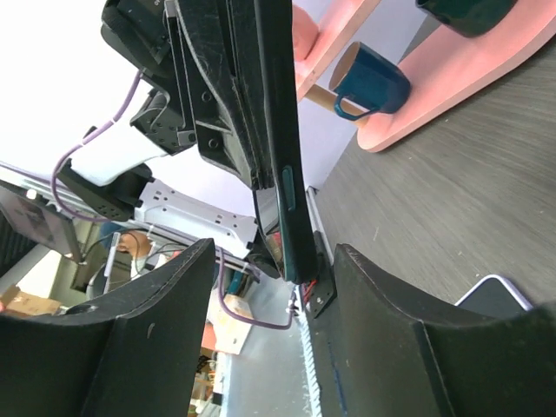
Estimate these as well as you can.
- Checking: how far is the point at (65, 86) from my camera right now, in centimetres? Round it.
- I'd estimate 73cm.
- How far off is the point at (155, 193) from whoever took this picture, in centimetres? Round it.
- Its depth is about 54cm.
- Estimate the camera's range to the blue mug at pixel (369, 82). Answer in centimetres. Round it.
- The depth is 51cm.
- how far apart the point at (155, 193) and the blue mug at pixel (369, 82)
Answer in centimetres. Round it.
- My estimate is 37cm.
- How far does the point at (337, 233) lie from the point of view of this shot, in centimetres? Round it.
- Maybe 64cm.
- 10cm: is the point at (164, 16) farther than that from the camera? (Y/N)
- Y
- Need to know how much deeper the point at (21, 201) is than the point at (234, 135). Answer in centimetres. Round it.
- The point at (21, 201) is farther by 60cm.
